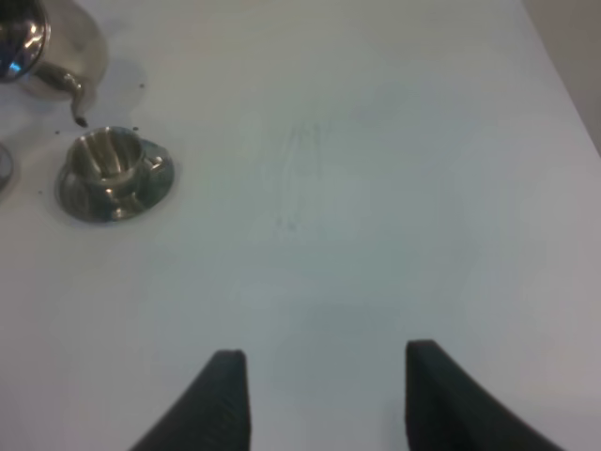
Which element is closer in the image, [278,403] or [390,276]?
[278,403]

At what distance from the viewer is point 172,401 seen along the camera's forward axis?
14.93 inches

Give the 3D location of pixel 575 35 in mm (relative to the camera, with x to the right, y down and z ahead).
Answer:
(294, -206, 623)

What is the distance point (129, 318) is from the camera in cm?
41.5

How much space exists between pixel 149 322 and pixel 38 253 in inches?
4.37

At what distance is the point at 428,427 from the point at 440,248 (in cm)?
37.1

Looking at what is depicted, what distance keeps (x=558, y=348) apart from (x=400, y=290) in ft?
0.381

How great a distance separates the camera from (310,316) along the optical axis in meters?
0.420

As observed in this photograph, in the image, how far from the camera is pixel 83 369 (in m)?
0.391

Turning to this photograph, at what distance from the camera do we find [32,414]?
1.219ft

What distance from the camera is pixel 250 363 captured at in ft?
1.302

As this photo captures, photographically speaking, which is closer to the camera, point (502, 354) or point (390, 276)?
point (502, 354)

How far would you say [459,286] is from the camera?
438 millimetres

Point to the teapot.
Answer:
[27, 42]

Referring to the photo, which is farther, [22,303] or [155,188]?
[155,188]

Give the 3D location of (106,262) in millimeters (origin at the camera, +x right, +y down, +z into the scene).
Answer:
(-151, 28, 444)

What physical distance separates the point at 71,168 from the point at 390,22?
15.32 inches

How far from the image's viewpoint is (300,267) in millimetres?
445
